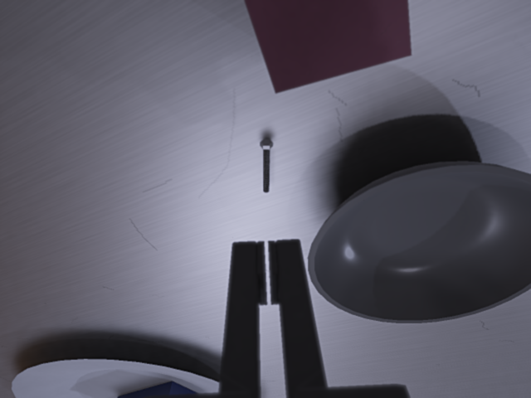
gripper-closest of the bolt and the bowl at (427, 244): The bolt.
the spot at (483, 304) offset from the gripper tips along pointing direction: 48 mm.
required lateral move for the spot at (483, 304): Right.
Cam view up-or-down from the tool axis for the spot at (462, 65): Up.
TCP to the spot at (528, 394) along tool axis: 106 mm.
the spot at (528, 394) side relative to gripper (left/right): Right.
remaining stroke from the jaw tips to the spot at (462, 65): 47 mm.
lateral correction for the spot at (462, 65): Right: 68 mm.
